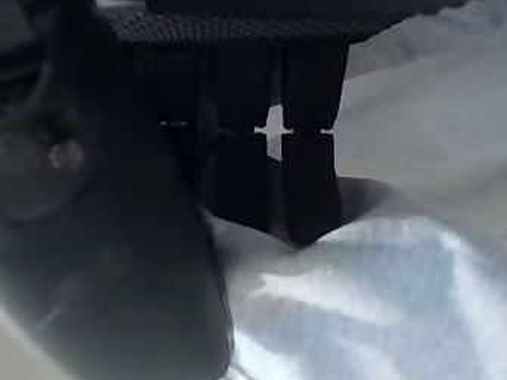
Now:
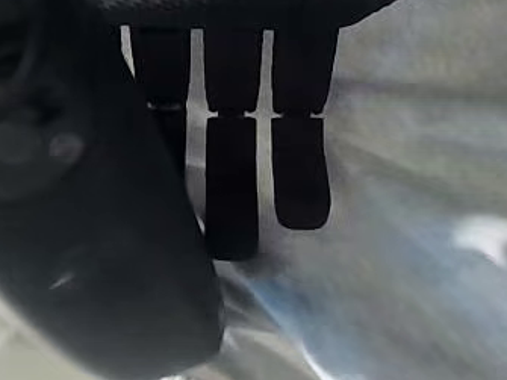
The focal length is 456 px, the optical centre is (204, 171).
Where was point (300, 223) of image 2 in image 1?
moved
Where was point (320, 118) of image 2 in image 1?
moved
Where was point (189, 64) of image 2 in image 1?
moved
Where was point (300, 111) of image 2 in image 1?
moved
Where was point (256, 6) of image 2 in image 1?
on the gripper
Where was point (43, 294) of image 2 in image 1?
on the gripper
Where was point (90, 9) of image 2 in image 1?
on the gripper
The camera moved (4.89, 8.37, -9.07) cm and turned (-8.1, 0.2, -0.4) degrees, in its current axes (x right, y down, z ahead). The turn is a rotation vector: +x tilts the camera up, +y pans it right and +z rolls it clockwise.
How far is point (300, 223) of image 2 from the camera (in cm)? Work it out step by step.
Same point in image 1: it moved, so can't triangulate
Depth by eye ~ 11.5 cm
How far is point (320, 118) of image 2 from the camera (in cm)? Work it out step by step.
Same point in image 1: it moved, so can't triangulate
Depth by eye ~ 11.8 cm
